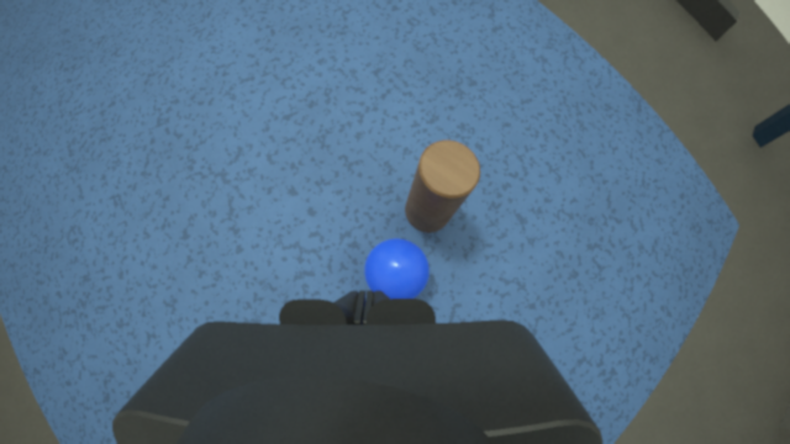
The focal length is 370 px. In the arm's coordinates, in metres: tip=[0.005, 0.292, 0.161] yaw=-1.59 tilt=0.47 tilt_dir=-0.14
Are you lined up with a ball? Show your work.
Ball: pixel (396, 269)
Going straight down, the gripper lands at: (367, 306)
Offset right in the picture ≈ 0.017 m
Offset up in the picture ≈ 0.019 m
Picture right, in the arm's axes = (cos(yaw), sin(yaw)) = (cos(-1.59), sin(-1.59)) = (-0.019, -1.000)
Picture up, in the arm's axes = (-sin(yaw), cos(yaw)) = (1.000, -0.019)
Move = offset right × picture right + offset up × picture up = 0.017 × (-0.019, -1.000) + 0.019 × (1.000, -0.019) = (0.019, -0.017) m
New position = tip + move = (0.005, 0.292) + (0.019, -0.017) = (0.024, 0.275) m
Length of the move = √(0.019² + (-0.017)²) = 0.025 m
Lined up (within 0.02 m)? 0.025 ≥ 0.02, so no
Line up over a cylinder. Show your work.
Cylinder: pixel (441, 185)
Going straight down, the gripper lands at: (367, 306)
Offset right in the picture ≈ 0.037 m
Offset up in the picture ≈ 0.056 m
Picture right, in the arm's axes = (cos(yaw), sin(yaw)) = (cos(-1.59), sin(-1.59)) = (-0.019, -1.000)
Picture up, in the arm's axes = (-sin(yaw), cos(yaw)) = (1.000, -0.019)
Move = offset right × picture right + offset up × picture up = 0.037 × (-0.019, -1.000) + 0.056 × (1.000, -0.019) = (0.055, -0.038) m
New position = tip + move = (0.005, 0.292) + (0.055, -0.038) = (0.060, 0.254) m
Length of the move = √(0.055² + (-0.038)²) = 0.067 m
Lined up to begin with (within 0.02 m)? 0.067 ≥ 0.02, so no
